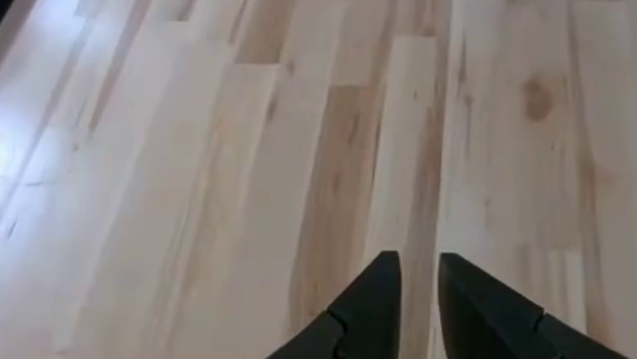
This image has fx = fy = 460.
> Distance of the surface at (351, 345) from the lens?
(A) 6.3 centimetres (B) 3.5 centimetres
A
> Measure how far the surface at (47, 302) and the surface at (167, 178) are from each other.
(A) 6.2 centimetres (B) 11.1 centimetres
B
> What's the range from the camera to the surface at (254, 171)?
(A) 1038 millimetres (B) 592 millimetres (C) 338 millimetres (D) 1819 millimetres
C
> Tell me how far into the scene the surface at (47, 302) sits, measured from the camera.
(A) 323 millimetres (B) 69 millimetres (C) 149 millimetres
A
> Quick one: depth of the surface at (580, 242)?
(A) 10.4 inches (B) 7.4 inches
A
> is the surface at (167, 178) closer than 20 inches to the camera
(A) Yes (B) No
A
